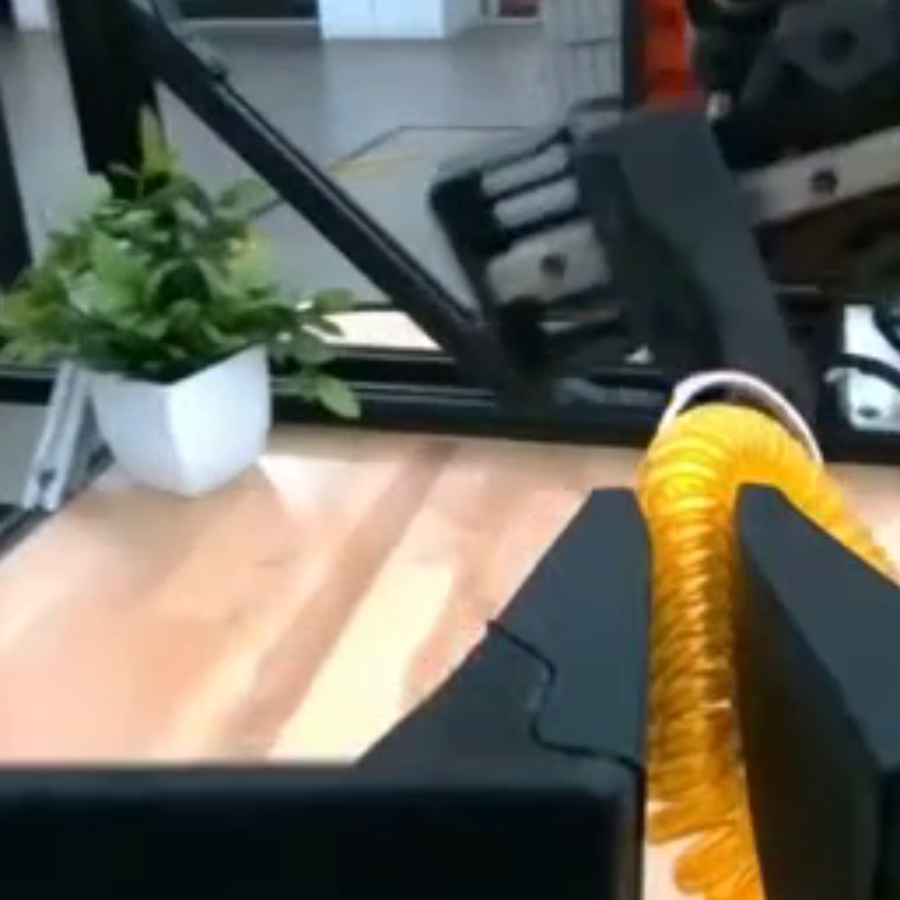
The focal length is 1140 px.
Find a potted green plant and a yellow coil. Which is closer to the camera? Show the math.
Potted green plant: at (148, 302), depth ≈ 52.8 cm
Yellow coil: at (698, 751), depth ≈ 9.0 cm
Compare the depths: 9.0 < 52.8
Closer: yellow coil
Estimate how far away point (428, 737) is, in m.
0.06
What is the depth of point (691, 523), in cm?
10.0
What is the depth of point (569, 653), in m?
0.07
